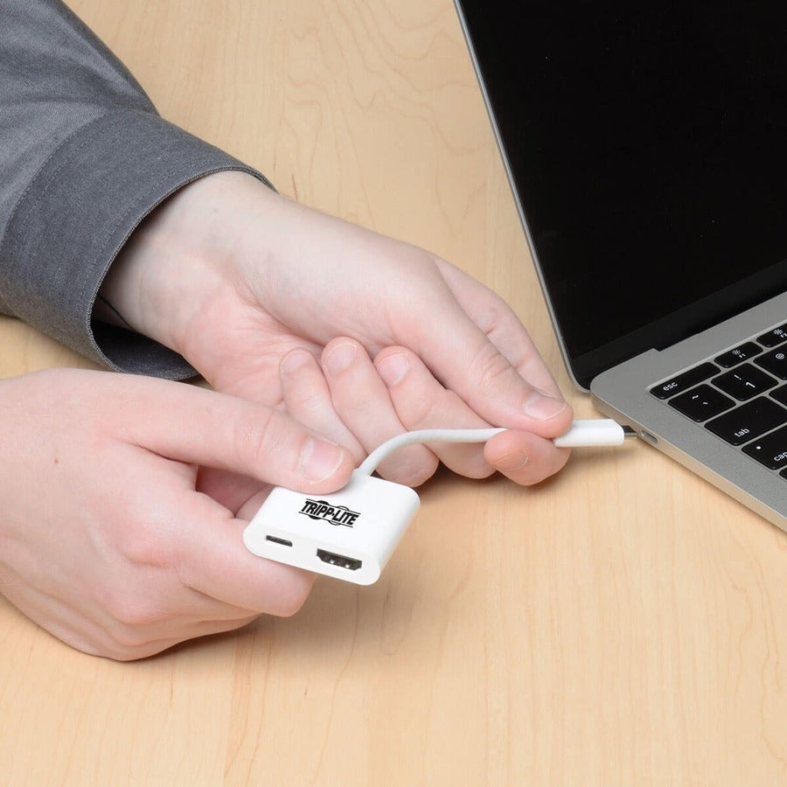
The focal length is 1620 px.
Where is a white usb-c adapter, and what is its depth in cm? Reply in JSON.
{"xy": [372, 508], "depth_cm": 52.5}
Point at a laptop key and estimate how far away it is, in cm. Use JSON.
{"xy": [685, 380], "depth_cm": 62.6}
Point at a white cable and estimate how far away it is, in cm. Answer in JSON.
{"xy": [568, 439], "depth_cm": 60.7}
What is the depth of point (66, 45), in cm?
74.3
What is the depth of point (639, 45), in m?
0.626
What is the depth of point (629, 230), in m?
0.633
